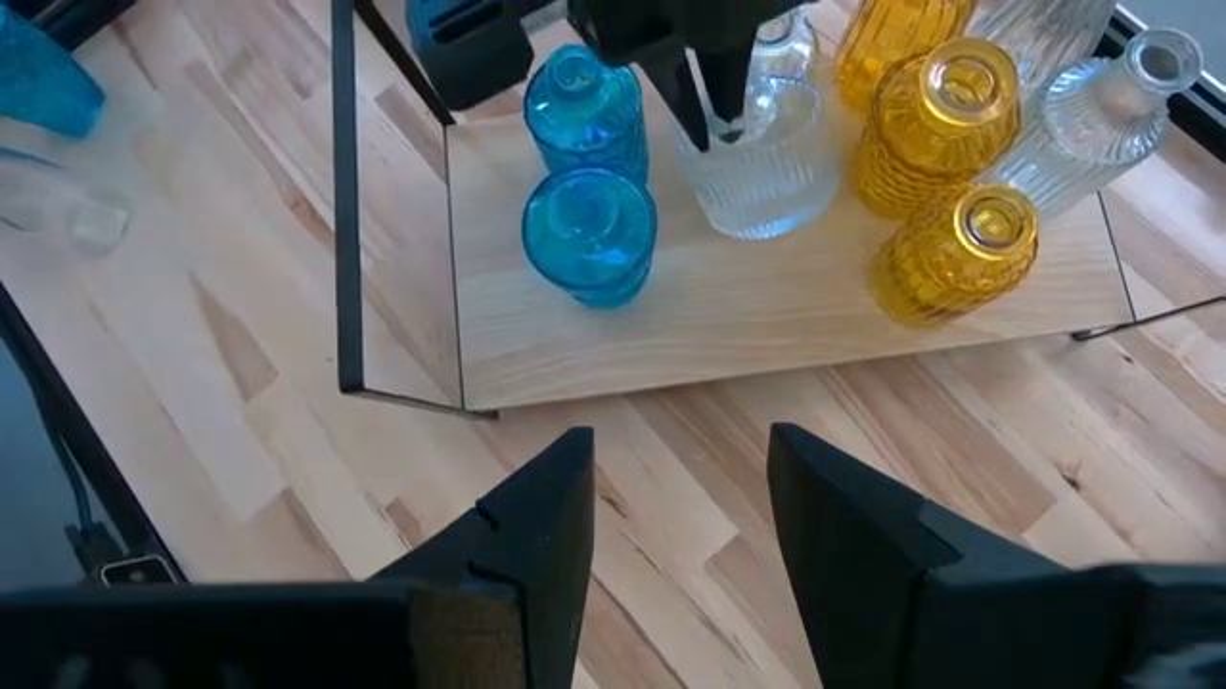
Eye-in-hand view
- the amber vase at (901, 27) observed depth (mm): 331
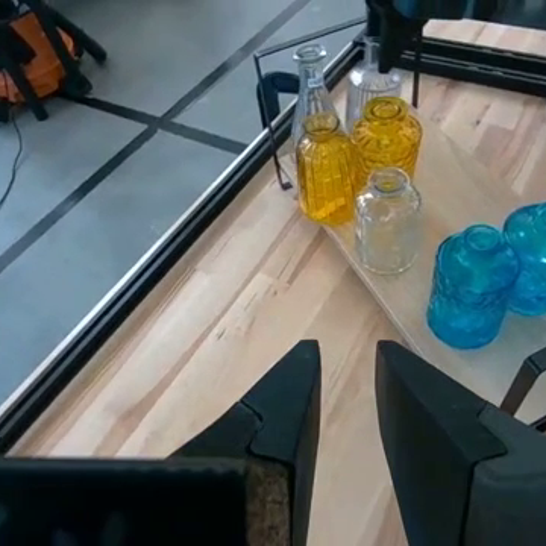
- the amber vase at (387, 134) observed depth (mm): 473
